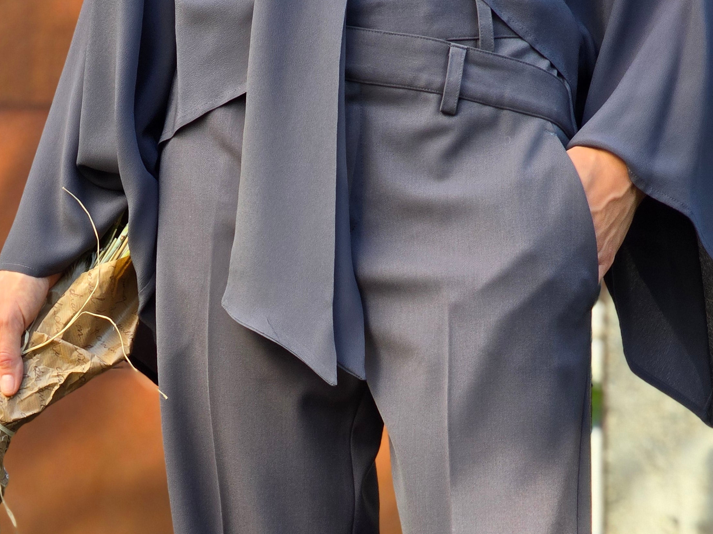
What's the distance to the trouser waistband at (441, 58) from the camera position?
approx. 5.4 ft

